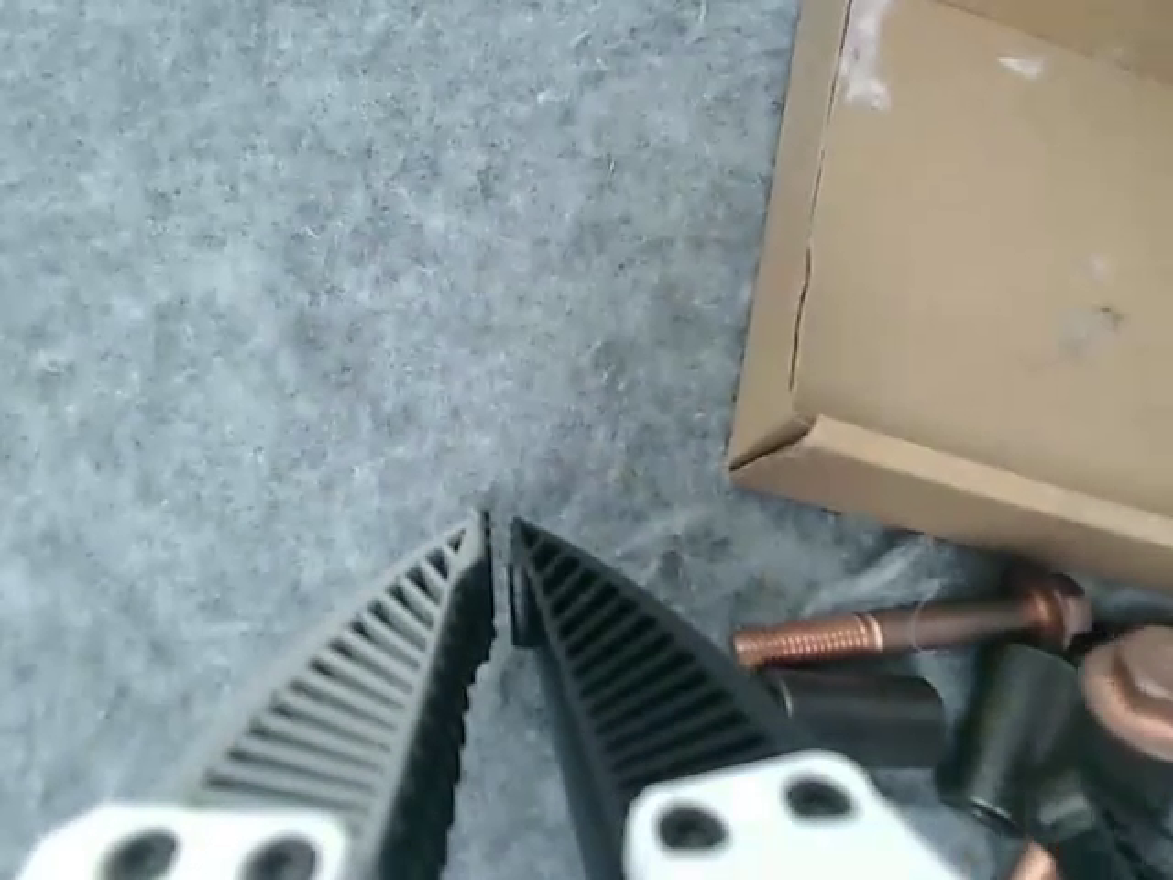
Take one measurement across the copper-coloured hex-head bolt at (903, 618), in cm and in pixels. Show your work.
True span ≈ 7.1 cm
Edges: (741, 630), (1089, 605)
Span in pixels = √((1089 - 741)² + (630 - 605)²) = 349 px
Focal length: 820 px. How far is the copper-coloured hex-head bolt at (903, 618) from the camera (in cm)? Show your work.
Distance from the camera = focal length · true span / span in pixels = 820 · 7.1 / 349 = 16.7 cm
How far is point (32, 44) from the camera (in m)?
0.185
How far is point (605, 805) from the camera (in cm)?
7.8
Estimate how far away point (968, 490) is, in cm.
14.1
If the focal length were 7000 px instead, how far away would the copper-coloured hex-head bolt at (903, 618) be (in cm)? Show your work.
Distance from the camera = focal length · true span / span in pixels = 7000 · 7.1 / 349 = 142.4 cm
